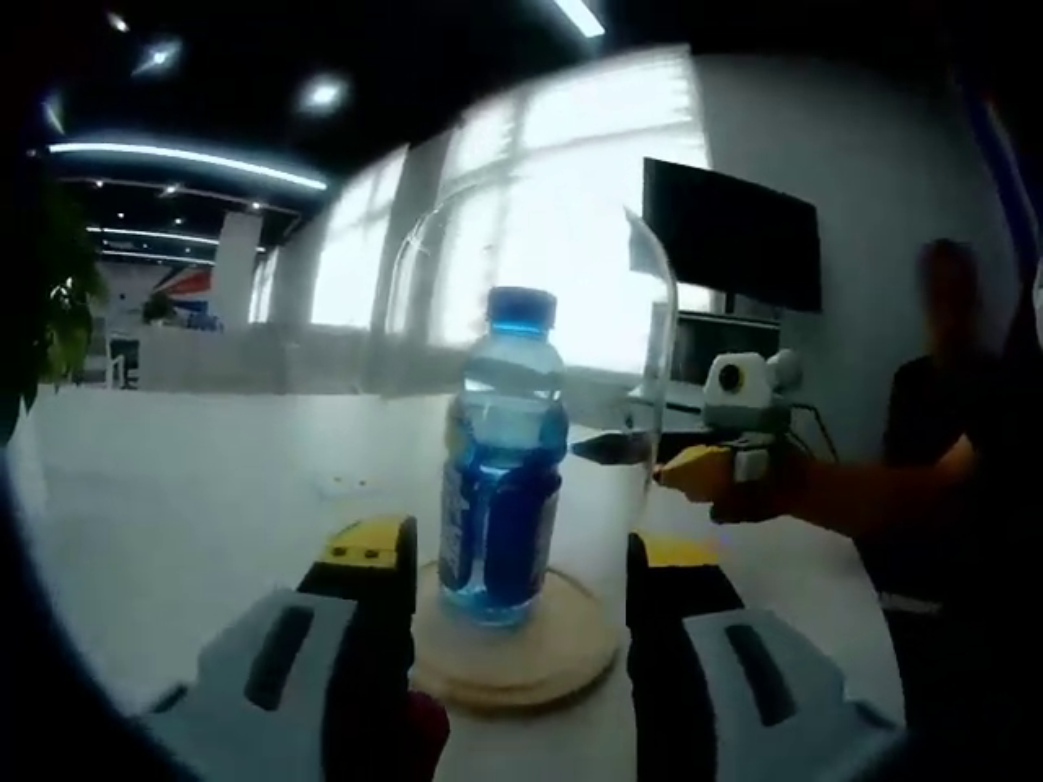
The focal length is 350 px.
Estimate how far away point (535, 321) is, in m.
0.175
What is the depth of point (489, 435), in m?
0.165
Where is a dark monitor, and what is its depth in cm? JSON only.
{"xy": [740, 237], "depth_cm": 82.6}
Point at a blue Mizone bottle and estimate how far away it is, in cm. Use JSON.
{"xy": [509, 422], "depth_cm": 16.5}
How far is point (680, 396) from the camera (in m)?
0.786
